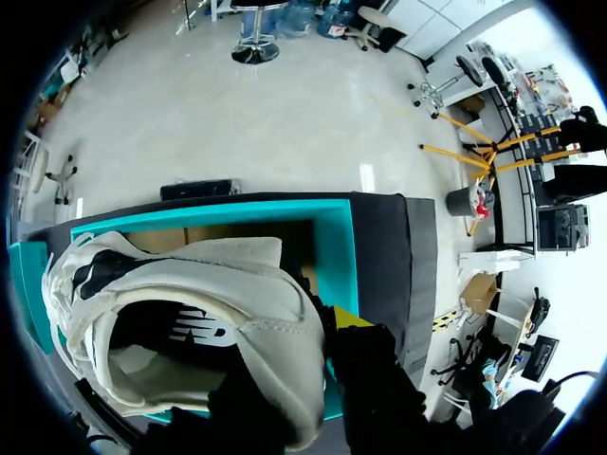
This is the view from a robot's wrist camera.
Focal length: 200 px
The distance separating the open shoebox at column 337, row 237 and the point at column 343, row 236 is roughly 2.0 cm.
The distance separating the point at column 335, row 76 and the point at column 428, row 129 is roughly 95.3 cm.
The distance separating the point at column 376, row 240 and the point at column 366, row 157 is roughly 104.1 cm.
